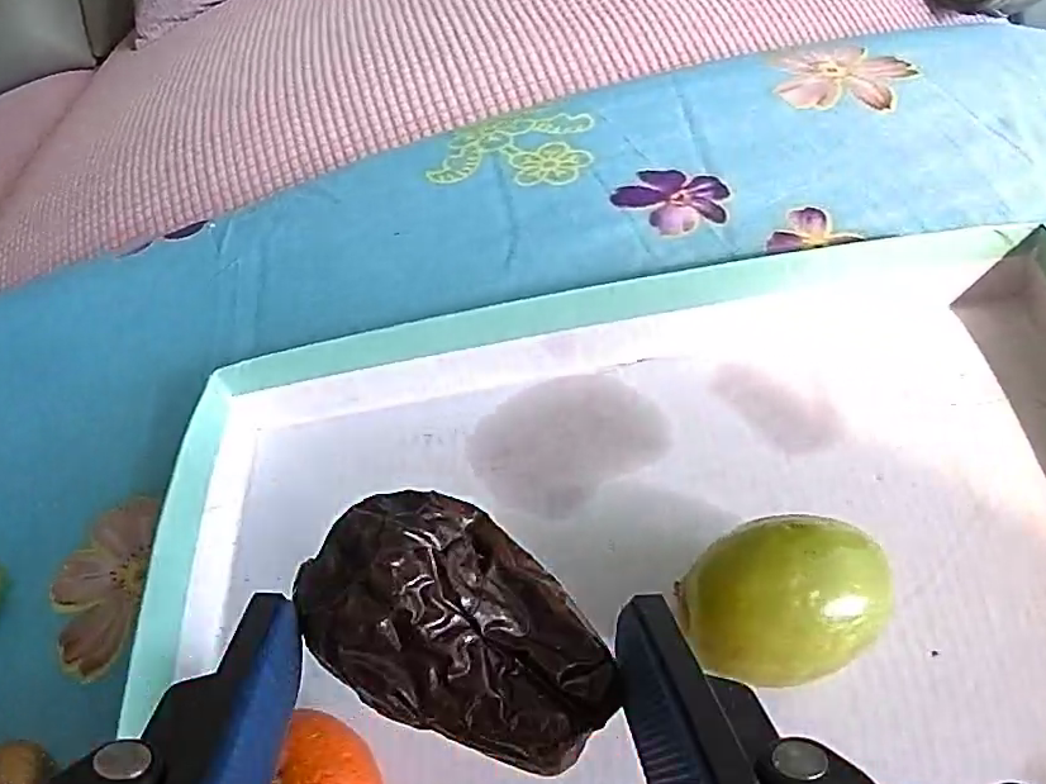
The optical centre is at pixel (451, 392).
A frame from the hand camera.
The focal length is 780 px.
[request] x, y, z in cm of the wrinkled dark date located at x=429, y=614 relative to the camera (x right, y down, z forward)?
[reply] (-0.3, 3.0, 11.4)
